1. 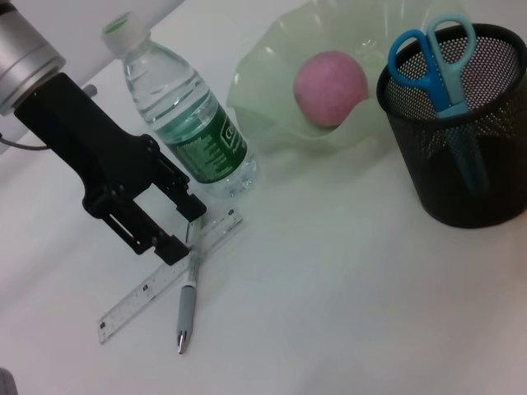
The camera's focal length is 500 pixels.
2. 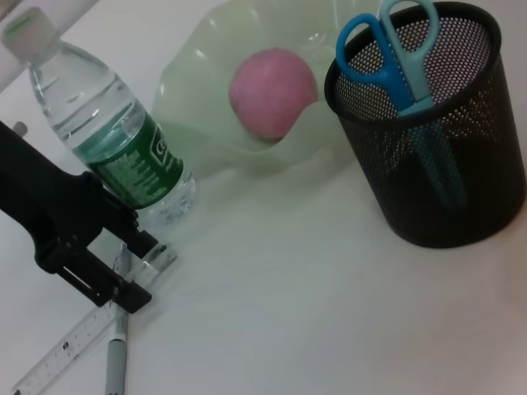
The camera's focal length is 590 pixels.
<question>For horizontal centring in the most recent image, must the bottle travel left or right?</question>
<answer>Right</answer>
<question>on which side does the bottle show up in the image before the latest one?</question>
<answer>Left</answer>
